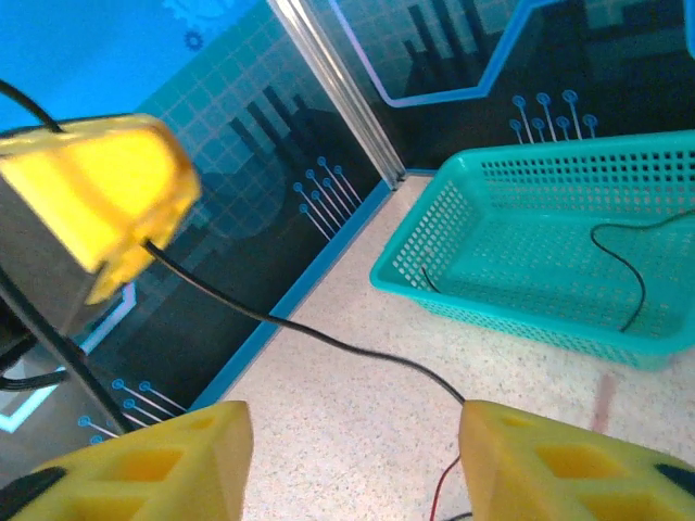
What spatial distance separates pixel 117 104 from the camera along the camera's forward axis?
615mm

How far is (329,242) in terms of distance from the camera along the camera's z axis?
0.888 m

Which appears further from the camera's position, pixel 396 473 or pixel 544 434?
pixel 396 473

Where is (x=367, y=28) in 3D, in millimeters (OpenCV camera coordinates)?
(30, -383, 684)

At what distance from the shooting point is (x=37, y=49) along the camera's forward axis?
1.805 feet

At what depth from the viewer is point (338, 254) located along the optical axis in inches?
33.06

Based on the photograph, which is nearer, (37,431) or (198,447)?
(198,447)

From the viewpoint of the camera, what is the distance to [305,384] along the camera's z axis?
2.109ft

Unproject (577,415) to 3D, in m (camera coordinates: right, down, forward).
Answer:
(0.224, 0.147, 0.413)

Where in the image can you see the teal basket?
[521,283]

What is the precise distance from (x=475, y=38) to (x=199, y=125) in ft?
1.439

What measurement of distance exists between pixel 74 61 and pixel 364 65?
1.467 feet

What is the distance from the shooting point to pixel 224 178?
73.1 cm

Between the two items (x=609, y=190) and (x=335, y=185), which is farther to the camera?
(x=335, y=185)

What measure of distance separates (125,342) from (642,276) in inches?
28.91

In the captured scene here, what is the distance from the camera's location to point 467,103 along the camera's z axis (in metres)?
0.672

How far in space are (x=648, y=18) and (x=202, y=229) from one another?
65.9 centimetres

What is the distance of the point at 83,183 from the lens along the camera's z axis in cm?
10.7
